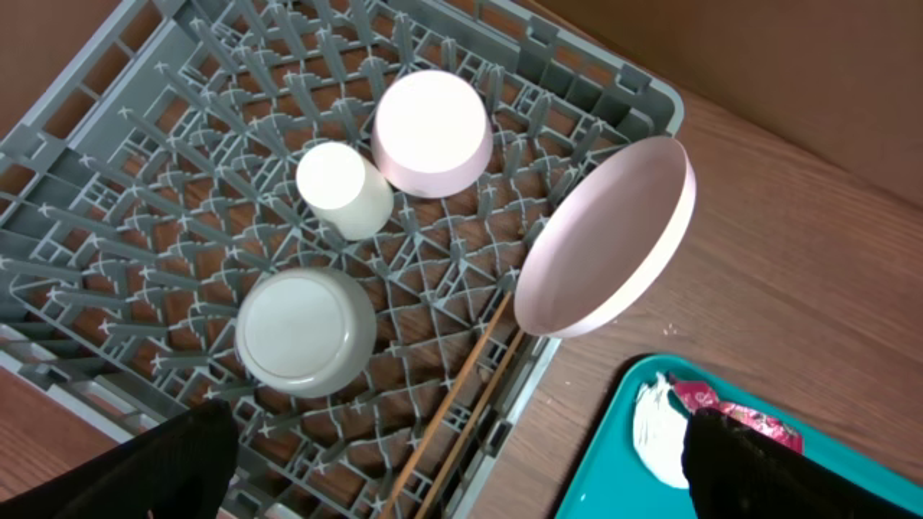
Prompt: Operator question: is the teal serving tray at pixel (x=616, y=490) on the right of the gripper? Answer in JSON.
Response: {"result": true}

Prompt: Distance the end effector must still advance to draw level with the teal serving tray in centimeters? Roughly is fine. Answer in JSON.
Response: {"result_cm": 24}

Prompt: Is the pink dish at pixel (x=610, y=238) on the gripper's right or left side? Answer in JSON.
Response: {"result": "right"}

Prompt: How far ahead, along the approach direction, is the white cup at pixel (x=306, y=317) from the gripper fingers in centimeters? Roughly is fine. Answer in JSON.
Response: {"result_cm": 25}

